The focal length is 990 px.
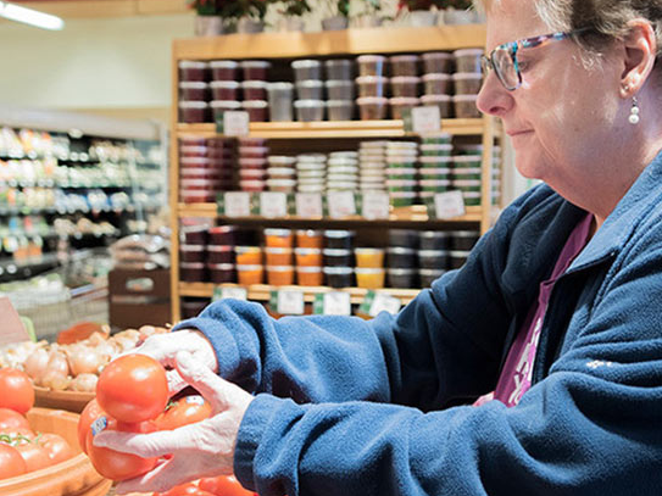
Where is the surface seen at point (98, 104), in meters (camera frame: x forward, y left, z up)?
(13.93, 3.24, 1.99)

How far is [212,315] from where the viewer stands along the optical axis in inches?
62.8

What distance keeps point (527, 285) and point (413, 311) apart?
0.29 metres

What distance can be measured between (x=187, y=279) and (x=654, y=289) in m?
4.03

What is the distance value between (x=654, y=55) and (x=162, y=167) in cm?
1267

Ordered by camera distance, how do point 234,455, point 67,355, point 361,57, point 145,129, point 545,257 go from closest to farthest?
1. point 234,455
2. point 545,257
3. point 67,355
4. point 361,57
5. point 145,129

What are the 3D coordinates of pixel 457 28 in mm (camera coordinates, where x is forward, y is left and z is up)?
(4425, -564, 971)

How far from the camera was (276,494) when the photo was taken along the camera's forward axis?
116 centimetres

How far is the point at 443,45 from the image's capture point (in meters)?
4.45

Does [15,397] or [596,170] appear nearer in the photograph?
[596,170]

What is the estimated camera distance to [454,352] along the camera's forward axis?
1.81 meters

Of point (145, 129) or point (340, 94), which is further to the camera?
point (145, 129)

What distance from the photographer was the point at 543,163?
138 cm

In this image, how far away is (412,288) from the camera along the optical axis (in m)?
4.54

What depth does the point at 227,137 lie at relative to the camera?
486 cm

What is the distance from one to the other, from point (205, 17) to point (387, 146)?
3.64 feet

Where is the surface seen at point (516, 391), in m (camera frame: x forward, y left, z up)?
(1.48, -0.28, -0.22)

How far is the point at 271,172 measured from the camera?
475 cm

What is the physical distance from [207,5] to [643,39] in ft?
12.6

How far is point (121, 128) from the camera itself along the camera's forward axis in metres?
12.4

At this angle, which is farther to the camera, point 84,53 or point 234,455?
point 84,53

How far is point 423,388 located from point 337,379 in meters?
0.23

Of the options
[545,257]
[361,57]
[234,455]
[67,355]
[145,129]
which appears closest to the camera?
[234,455]
